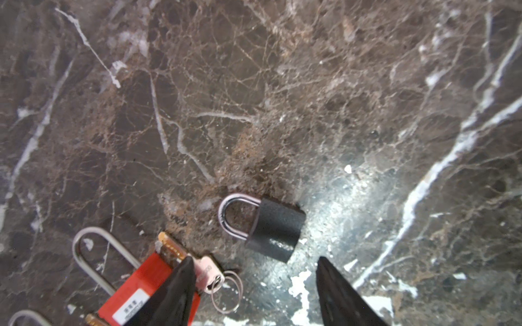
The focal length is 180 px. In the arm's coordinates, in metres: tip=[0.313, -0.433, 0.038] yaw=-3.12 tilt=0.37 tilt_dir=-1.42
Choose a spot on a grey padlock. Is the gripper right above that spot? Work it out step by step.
Grey padlock: at (272, 238)
Spot straight below the gripper: (253, 249)
Error right in the image: about 0.011 m
Error up in the image: about 0.008 m
Image right, in the arm's axes = (cos(yaw), sin(yaw)) = (cos(-3.12), sin(-3.12)) = (-1.000, -0.022)
Image up, in the arm's axes = (-sin(yaw), cos(yaw)) = (0.022, -1.000)
Move = error right * image right + error up * image up = 0.011 * (-1.000, -0.022) + 0.008 * (0.022, -1.000) = (-0.011, -0.008) m
Target = tip + move = (0.313, -0.433) + (-0.011, -0.008) = (0.302, -0.441) m
Distance to move = sqrt((-0.011)^2 + (-0.008)^2) = 0.014 m
Lined up (within 0.02 m)? 0.014 < 0.02, so yes
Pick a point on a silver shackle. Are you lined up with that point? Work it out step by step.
Silver shackle: at (96, 230)
Spot straight below the gripper: (253, 249)
Error right in the image: about -0.098 m
Error up in the image: about 0.011 m
Image right, in the arm's axes = (cos(yaw), sin(yaw)) = (cos(-3.12), sin(-3.12)) = (-1.000, -0.022)
Image up, in the arm's axes = (-sin(yaw), cos(yaw)) = (0.022, -1.000)
Move = error right * image right + error up * image up = -0.098 * (-1.000, -0.022) + 0.011 * (0.022, -1.000) = (0.098, -0.009) m
Target = tip + move = (0.313, -0.433) + (0.098, -0.009) = (0.411, -0.442) m
Distance to move = sqrt(0.098^2 + (-0.009)^2) = 0.098 m
Lined up (within 0.02 m)? 0.098 >= 0.02, so no
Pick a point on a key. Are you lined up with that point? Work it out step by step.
Key: at (209, 274)
Spot straight below the gripper: (253, 249)
Error right in the image: about -0.030 m
Error up in the image: about -0.022 m
Image right, in the arm's axes = (cos(yaw), sin(yaw)) = (cos(-3.12), sin(-3.12)) = (-1.000, -0.022)
Image up, in the arm's axes = (-sin(yaw), cos(yaw)) = (0.022, -1.000)
Move = error right * image right + error up * image up = -0.030 * (-1.000, -0.022) + (-0.022) * (0.022, -1.000) = (0.030, 0.023) m
Target = tip + move = (0.313, -0.433) + (0.030, 0.023) = (0.343, -0.410) m
Distance to move = sqrt(0.030^2 + 0.023^2) = 0.038 m
Lined up (within 0.02 m)? 0.038 >= 0.02, so no
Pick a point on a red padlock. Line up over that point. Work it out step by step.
Red padlock: at (127, 299)
Spot straight below the gripper: (253, 249)
Error right in the image: about -0.076 m
Error up in the image: about -0.026 m
Image right, in the arm's axes = (cos(yaw), sin(yaw)) = (cos(-3.12), sin(-3.12)) = (-1.000, -0.022)
Image up, in the arm's axes = (-sin(yaw), cos(yaw)) = (0.022, -1.000)
Move = error right * image right + error up * image up = -0.076 * (-1.000, -0.022) + (-0.026) * (0.022, -1.000) = (0.075, 0.028) m
Target = tip + move = (0.313, -0.433) + (0.075, 0.028) = (0.388, -0.405) m
Distance to move = sqrt(0.075^2 + 0.028^2) = 0.080 m
Lined up already (within 0.02 m)? 0.080 >= 0.02, so no
